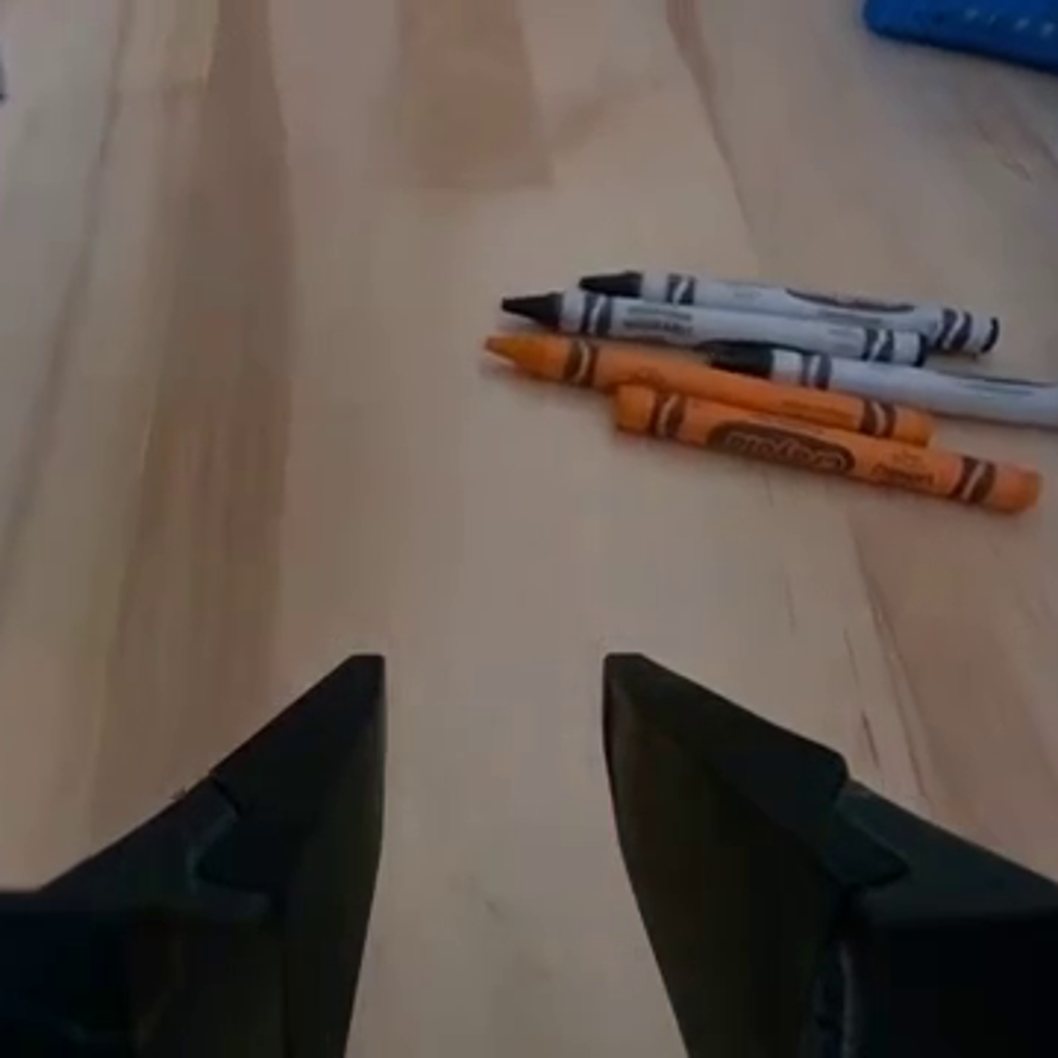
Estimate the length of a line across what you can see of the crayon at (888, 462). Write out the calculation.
Actual span ≈ 8.4 cm
Edge pixels: (614, 403), (1039, 495)
Span in the image = √((1039 - 614)² + (495 - 403)²) = 435 px
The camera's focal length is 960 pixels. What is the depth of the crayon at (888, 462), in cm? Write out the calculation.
Depth = focal length · actual span / span in the image = 960 · 8.4 / 435 = 18.5 cm
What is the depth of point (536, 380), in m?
0.205
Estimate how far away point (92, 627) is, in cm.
16.8
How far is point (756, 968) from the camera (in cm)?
7.1
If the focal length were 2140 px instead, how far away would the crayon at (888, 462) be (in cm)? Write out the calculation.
Depth = focal length · actual span / span in the image = 2140 · 8.4 / 435 = 41.3 cm
